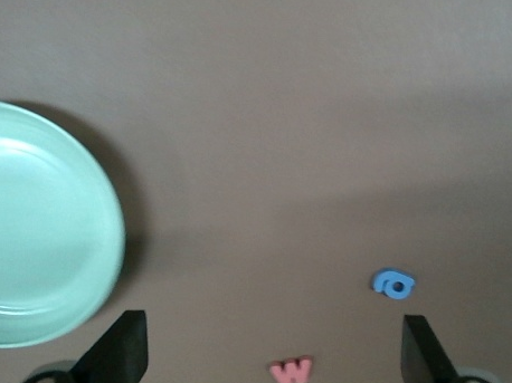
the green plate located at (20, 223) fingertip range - 289 millimeters
